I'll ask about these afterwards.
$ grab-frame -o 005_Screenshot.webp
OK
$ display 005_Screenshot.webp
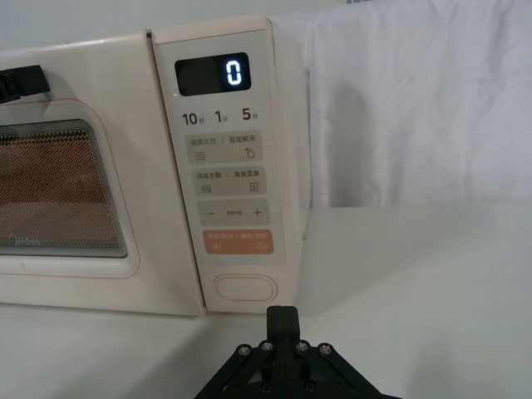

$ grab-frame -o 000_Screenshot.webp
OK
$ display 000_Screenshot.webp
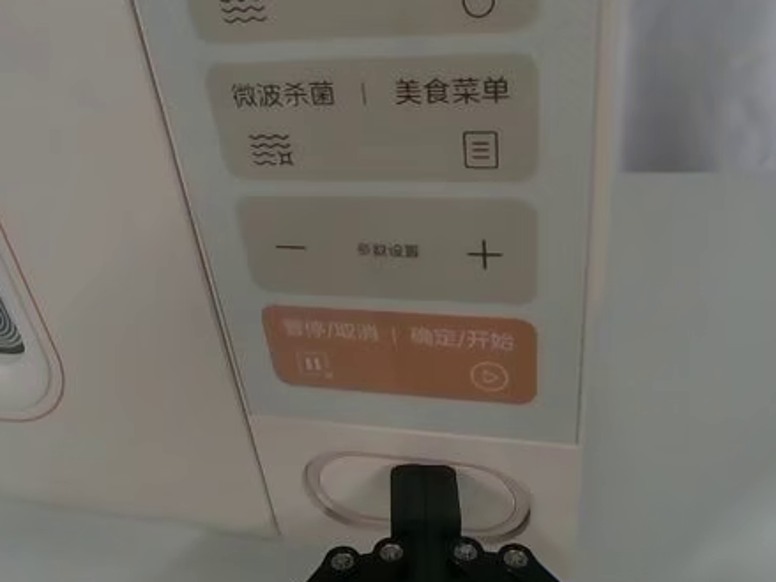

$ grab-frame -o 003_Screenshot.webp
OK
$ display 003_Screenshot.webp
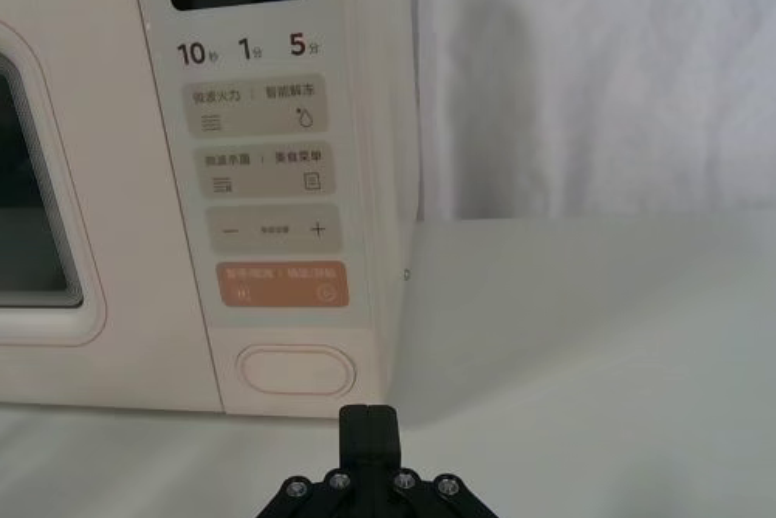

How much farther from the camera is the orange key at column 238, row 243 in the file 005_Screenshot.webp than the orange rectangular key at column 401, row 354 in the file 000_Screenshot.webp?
4.8 inches

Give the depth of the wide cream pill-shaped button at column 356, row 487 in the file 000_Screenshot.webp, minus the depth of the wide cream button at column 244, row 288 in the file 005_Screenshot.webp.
-4.4 inches

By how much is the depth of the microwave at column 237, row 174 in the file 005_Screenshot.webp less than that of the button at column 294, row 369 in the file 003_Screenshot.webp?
1.6 inches

